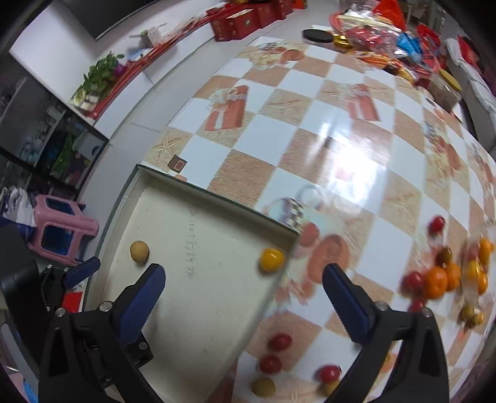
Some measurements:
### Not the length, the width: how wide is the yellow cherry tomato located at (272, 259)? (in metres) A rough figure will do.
I'd put it at 0.02 metres.

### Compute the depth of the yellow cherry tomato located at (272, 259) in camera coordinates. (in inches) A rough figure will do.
The camera is 7 inches from the yellow cherry tomato located at (272, 259).

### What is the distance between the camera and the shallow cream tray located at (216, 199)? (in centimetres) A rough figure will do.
It's roughly 18 centimetres from the lens.

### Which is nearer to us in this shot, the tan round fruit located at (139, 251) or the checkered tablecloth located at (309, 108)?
That's the tan round fruit.

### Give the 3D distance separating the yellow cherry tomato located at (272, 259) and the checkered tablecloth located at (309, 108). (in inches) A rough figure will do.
Roughly 8 inches.

